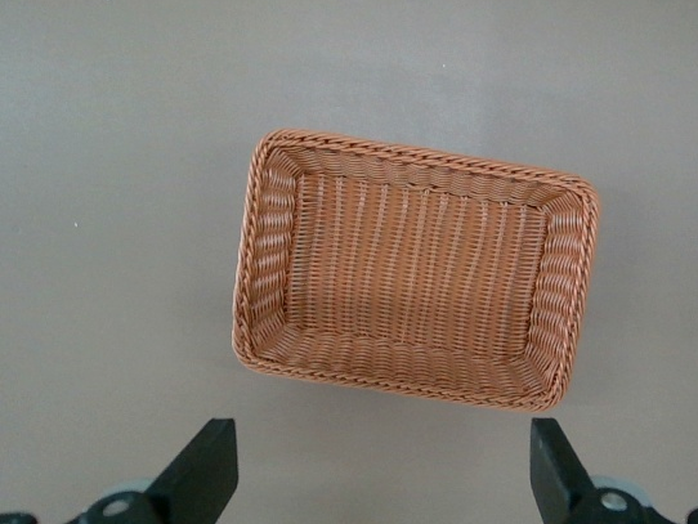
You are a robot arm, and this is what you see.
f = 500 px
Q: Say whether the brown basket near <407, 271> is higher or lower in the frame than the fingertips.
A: Higher
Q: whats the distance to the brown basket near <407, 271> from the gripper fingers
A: Roughly 39.9 centimeters
